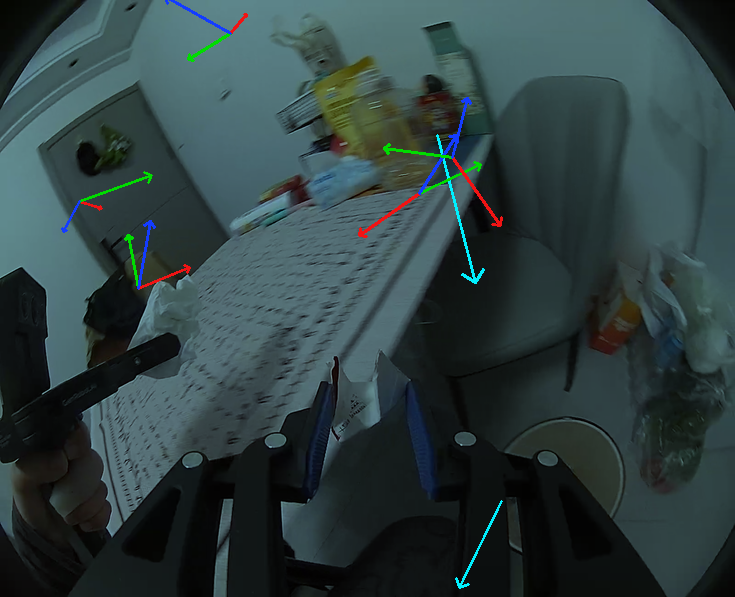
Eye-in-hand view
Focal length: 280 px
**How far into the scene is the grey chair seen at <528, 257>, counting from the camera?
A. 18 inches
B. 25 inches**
B

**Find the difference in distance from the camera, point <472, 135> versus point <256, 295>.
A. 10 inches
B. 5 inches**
A

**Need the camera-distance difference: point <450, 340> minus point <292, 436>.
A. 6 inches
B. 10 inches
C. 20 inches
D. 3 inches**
C

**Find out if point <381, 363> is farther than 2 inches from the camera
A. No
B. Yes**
B

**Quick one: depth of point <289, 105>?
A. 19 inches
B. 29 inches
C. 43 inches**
B

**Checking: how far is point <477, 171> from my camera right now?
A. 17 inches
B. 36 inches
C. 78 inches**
A

